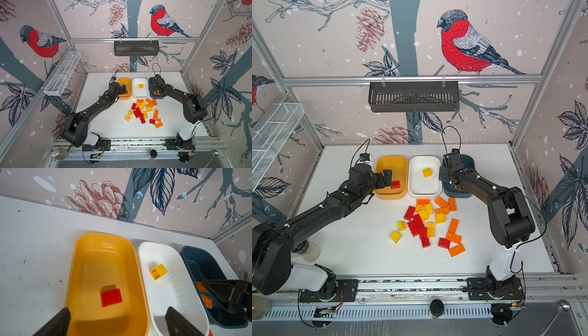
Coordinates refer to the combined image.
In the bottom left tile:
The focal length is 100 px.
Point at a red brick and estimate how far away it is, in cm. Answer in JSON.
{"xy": [111, 297], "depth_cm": 24.2}
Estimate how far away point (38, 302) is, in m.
0.21
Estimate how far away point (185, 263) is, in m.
0.33
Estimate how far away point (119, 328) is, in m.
0.23
